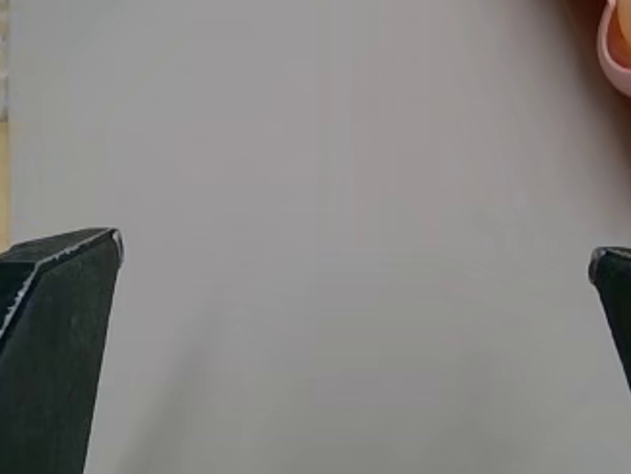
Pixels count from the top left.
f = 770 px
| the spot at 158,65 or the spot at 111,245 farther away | the spot at 158,65 |
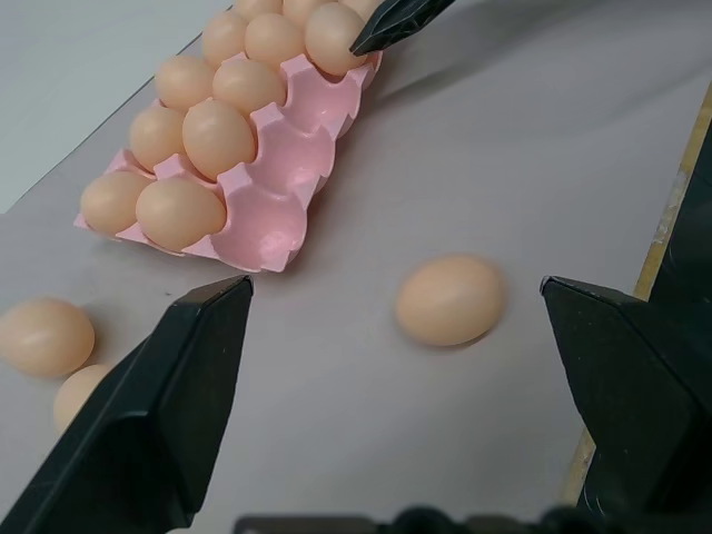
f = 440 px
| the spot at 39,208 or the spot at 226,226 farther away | the spot at 39,208 |
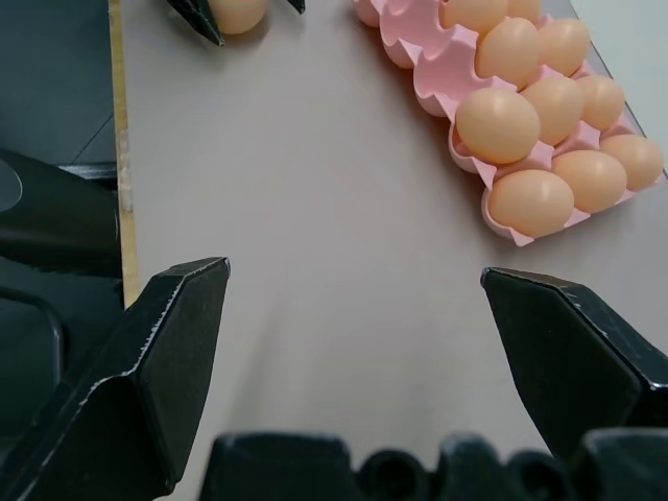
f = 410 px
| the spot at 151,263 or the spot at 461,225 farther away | the spot at 461,225 |
